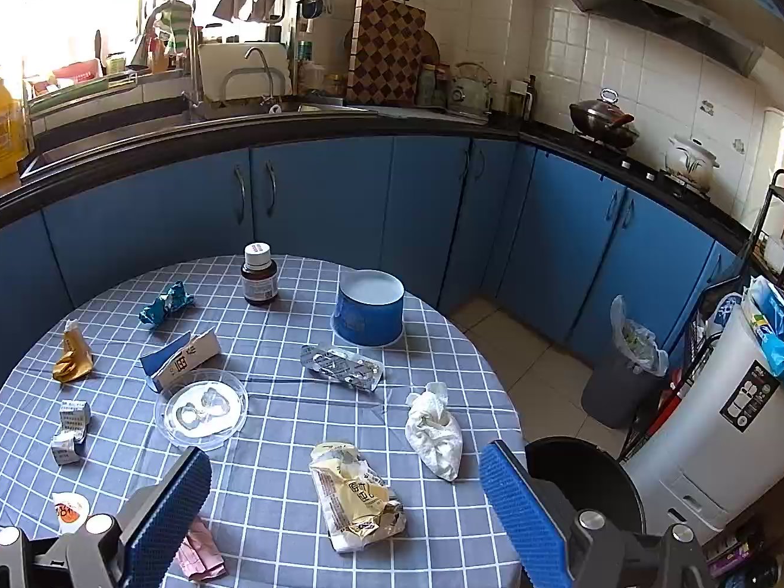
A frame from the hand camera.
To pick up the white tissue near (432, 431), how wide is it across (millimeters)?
Approximately 46 mm.
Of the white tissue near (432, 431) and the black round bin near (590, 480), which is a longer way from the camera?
The black round bin.
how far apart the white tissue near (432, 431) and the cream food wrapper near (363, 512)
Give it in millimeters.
Approximately 91 mm.
